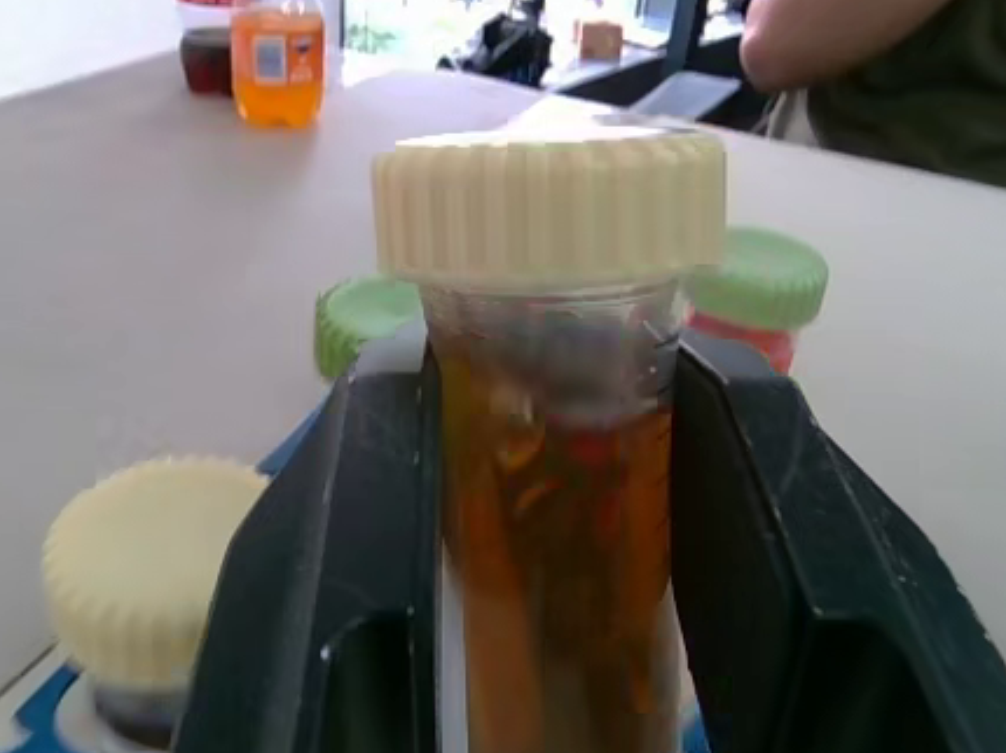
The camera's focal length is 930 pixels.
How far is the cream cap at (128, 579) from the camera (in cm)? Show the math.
Physical span ≈ 3.3 cm
Edges: (90, 676), (176, 459)
Span in the image = sqrt((176 - 90)^2 + (676 - 459)^2) = 233 px
Depth = focal length * physical span / span in the image = 930 * 3.3 / 233 = 13.2 cm
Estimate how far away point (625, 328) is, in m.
0.079
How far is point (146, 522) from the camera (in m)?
0.133
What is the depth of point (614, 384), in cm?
7.9
